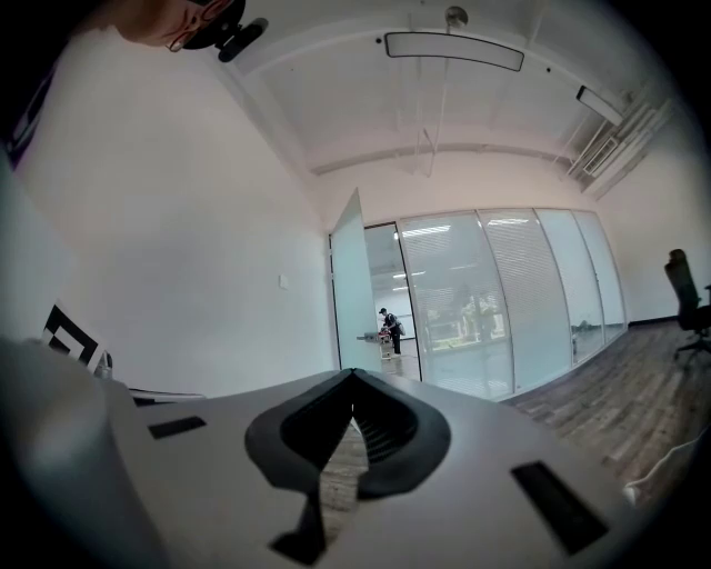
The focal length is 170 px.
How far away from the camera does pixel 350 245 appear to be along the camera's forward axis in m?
1.513

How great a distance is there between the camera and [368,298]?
1.219 metres

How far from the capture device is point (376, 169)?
7.279 feet

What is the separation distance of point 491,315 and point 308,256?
2082 mm

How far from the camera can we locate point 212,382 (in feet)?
1.620

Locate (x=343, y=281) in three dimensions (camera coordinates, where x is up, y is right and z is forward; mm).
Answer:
(23, -118, 1673)

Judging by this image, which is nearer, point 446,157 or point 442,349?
point 442,349

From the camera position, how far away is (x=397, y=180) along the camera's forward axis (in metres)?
2.113

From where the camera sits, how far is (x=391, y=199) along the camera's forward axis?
206.4cm

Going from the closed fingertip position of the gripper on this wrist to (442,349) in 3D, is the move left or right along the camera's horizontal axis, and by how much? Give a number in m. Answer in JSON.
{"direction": "right", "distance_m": 0.942}

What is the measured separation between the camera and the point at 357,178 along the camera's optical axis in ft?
7.342

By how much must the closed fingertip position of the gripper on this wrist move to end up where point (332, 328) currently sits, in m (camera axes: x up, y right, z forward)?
(-0.456, -0.255, 1.767)

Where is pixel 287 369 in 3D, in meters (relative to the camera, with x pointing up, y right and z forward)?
(-0.567, -0.453, 0.997)

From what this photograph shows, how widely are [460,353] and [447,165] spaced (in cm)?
261.4

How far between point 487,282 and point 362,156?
2303 millimetres

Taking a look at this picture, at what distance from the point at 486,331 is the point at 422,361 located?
0.794 metres

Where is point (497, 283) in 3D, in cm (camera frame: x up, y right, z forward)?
(0.1, 165.3, 162.3)

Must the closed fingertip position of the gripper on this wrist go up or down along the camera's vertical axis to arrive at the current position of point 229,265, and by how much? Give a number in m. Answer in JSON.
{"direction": "up", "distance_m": 0.144}

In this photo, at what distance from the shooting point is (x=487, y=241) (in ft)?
5.698

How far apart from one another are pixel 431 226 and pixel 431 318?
111.5 cm

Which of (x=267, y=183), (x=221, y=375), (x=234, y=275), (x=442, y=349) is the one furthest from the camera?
(x=442, y=349)

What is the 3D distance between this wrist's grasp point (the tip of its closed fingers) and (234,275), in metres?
0.853

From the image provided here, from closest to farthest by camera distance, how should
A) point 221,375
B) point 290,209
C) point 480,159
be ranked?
point 221,375 → point 290,209 → point 480,159

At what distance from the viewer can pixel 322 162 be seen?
2024 mm

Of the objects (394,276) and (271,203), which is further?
(394,276)

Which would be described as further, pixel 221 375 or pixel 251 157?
pixel 251 157

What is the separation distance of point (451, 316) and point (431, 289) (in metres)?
0.368
